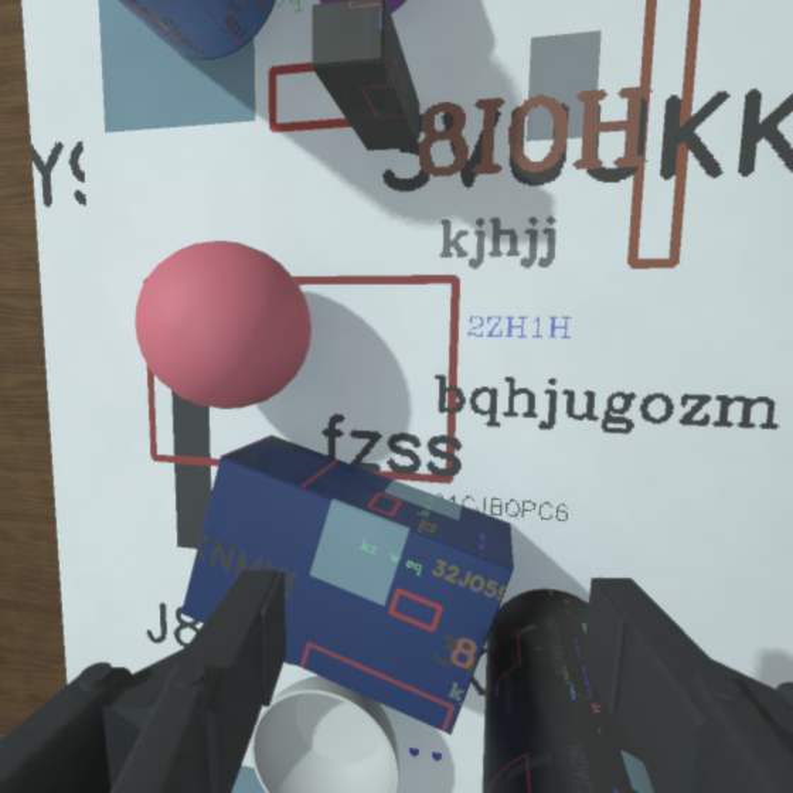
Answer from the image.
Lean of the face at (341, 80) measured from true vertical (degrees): 0°
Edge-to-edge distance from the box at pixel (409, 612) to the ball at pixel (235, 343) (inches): 0.7 inches
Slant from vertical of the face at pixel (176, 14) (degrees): 0°
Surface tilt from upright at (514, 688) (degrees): 0°
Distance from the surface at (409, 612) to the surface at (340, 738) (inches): 4.3 inches
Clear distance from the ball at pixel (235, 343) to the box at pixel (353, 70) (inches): 2.2 inches
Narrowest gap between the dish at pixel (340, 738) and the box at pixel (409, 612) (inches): 0.8 inches
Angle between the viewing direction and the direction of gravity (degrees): 13°
